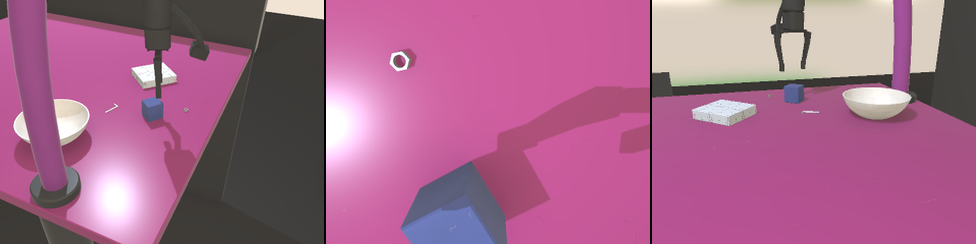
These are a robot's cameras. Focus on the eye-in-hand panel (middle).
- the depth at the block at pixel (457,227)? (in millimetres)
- approximately 148mm
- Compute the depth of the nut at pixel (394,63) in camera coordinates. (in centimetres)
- approximately 17.1cm
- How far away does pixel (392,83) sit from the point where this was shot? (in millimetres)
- approximately 177mm
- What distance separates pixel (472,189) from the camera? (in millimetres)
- approximately 159mm
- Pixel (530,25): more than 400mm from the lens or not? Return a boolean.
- false
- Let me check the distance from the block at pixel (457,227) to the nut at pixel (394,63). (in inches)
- approximately 3.7in
